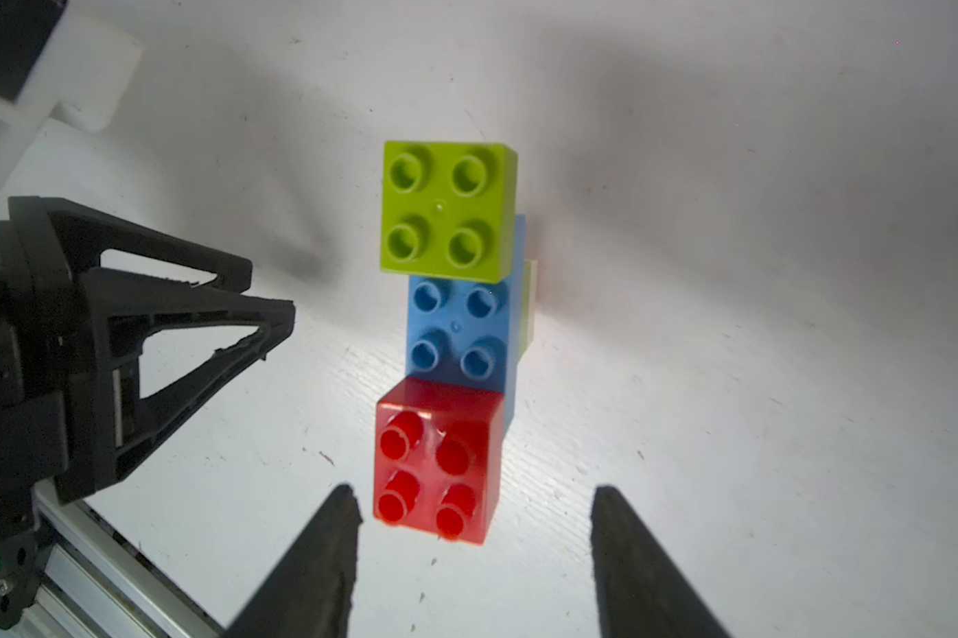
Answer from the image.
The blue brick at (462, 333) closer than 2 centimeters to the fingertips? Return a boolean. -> false
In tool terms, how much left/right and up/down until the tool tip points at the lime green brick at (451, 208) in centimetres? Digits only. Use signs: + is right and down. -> (-0.3, -4.8)
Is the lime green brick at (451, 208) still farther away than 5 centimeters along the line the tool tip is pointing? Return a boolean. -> false
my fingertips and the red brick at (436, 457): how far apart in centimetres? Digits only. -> 1.7
